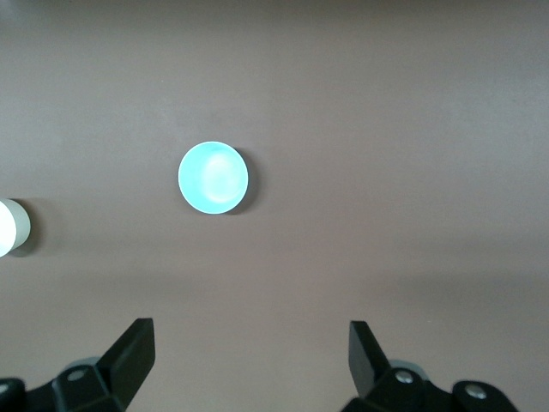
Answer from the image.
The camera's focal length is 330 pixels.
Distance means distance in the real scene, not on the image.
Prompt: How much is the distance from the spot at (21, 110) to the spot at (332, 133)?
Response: ~59 centimetres

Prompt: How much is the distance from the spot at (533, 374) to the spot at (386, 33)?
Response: ~63 centimetres

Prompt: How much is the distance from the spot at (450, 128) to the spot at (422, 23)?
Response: ~17 centimetres

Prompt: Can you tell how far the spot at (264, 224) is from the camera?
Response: Looks like 60 centimetres.

